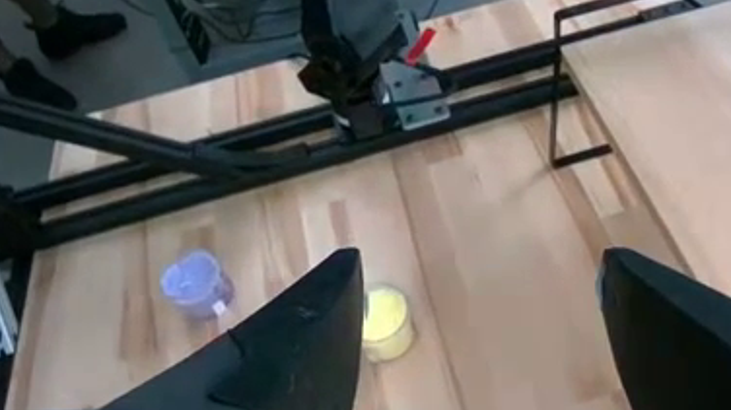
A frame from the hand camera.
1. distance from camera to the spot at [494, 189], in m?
0.60 meters.
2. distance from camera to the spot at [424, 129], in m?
0.64 meters.
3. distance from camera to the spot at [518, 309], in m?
0.52 meters.
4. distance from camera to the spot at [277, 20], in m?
1.90 meters.
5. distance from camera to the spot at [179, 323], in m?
0.59 meters.
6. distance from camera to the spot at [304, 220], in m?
0.62 meters.
